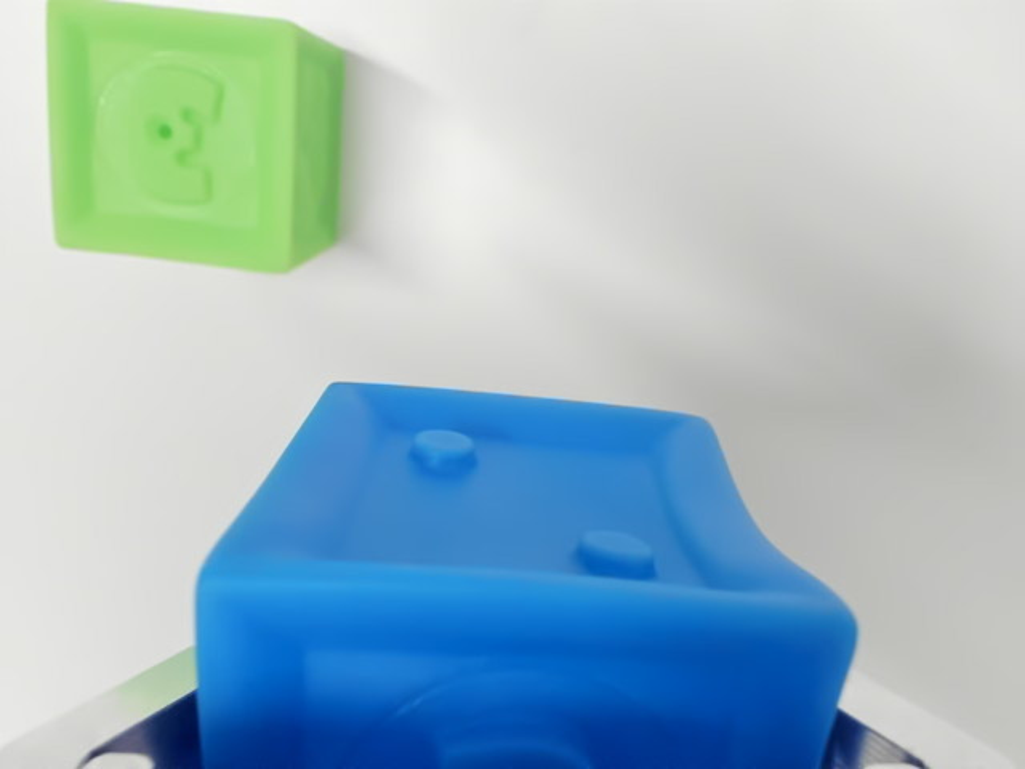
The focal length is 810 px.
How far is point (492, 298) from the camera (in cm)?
24.5
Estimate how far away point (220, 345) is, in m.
0.25
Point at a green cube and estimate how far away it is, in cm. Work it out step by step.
Pixel: (197, 120)
Edge pixels: (52, 121), (338, 153)
Size in pixels = √((338 − 52)² + (153 − 121)²) = 288 px
True size ≈ 6.8 cm
Distance from the camera = focal length × true size / size in pixels = 810 × 6.8 / 288 = 19.1 cm
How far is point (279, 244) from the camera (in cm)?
19.1
